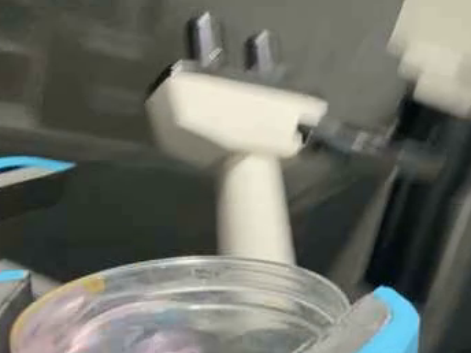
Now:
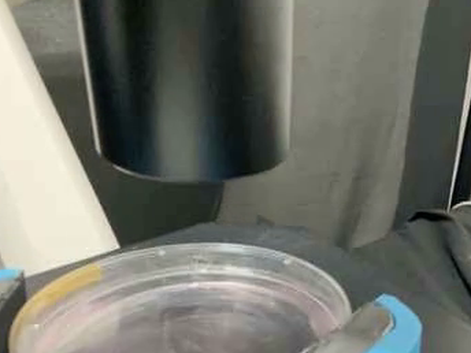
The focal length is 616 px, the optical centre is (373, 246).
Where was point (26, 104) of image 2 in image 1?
[275, 237]
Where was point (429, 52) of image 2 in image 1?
out of view
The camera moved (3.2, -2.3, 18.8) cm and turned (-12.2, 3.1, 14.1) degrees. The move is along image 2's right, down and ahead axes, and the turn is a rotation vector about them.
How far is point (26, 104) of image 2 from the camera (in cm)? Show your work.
In image 1: (275, 237)
Lens distortion: small
Without the rotation = (275, 237) rotated by (12.2, -3.1, -14.1) degrees = (223, 133)
Parallax in x = 223 - 26 = 197 px
Pixels from centre = 223 - 373 = -150 px
Depth = (focal length × move right - pixels from centre × move ahead) / parallax = (616 × 3.2 - (-150) × 18.8) / 197 = (1971.2 - (-2820)) / 197 = 4791.2 / 197 = 24.3 cm
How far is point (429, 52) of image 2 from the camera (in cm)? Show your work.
In image 1: out of view, so can't triangulate
Estimated depth ≈ 79.2 cm
